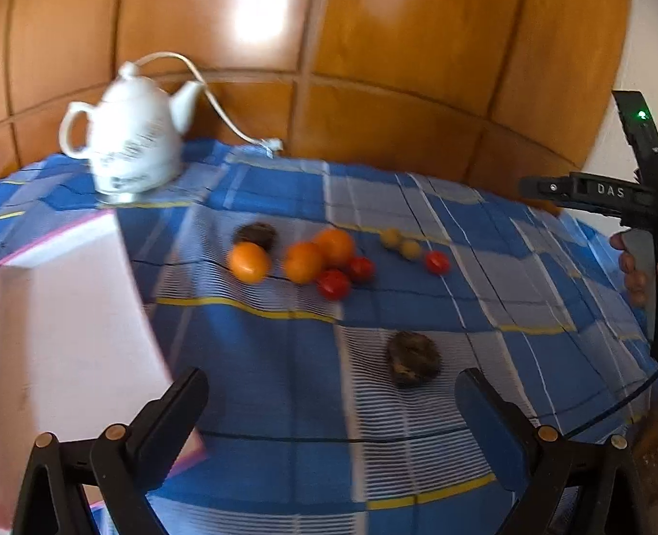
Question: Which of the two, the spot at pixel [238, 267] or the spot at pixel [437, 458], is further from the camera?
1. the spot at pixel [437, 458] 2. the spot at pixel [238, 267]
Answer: 2.

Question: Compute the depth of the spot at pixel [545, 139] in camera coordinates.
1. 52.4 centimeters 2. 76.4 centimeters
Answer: 1.

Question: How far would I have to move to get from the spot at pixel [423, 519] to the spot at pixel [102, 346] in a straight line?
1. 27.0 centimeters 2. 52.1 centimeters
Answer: 1.

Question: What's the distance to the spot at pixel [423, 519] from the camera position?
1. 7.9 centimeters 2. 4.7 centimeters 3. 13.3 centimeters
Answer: 3.

